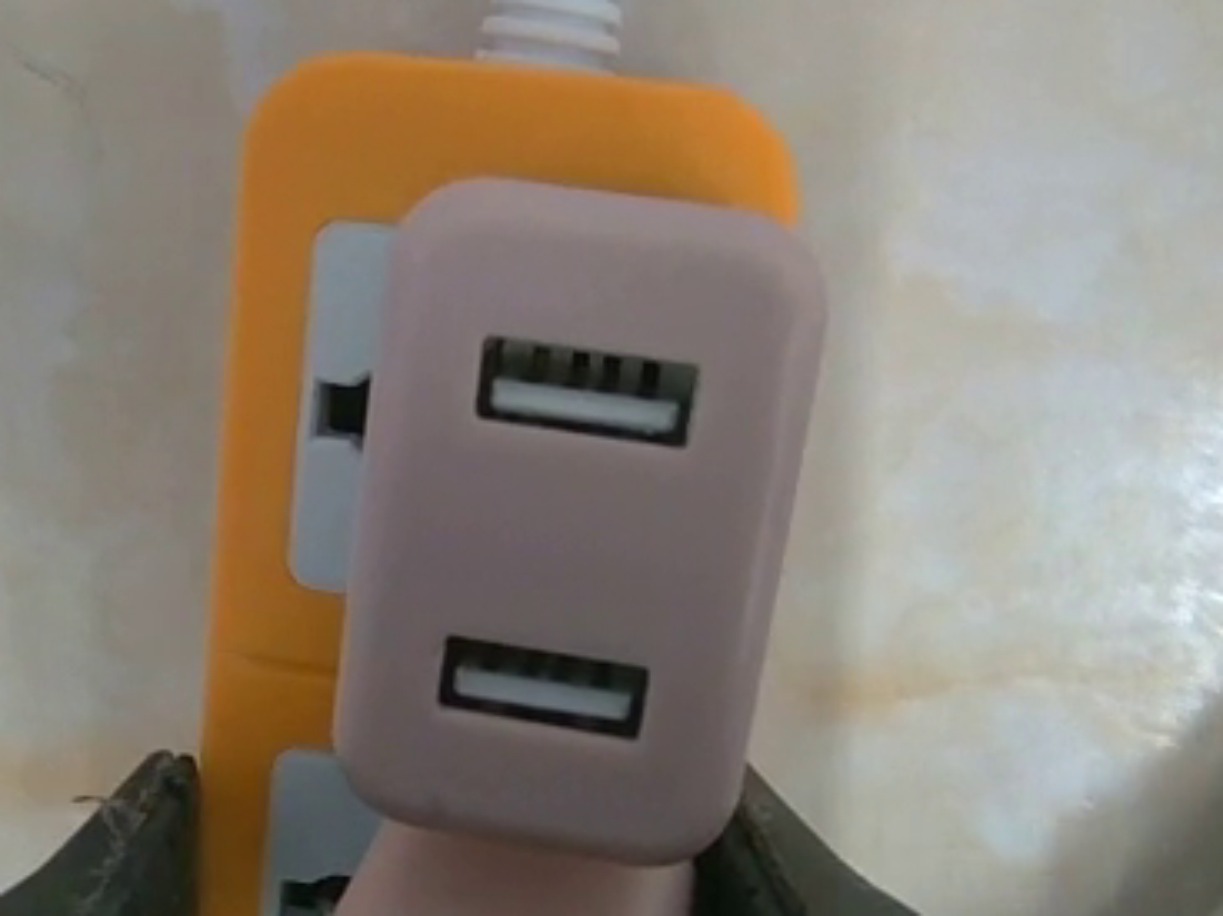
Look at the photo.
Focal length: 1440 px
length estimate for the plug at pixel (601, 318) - 42 mm.
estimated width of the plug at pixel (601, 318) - 27 mm.
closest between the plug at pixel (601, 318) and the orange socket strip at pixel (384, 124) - The plug.
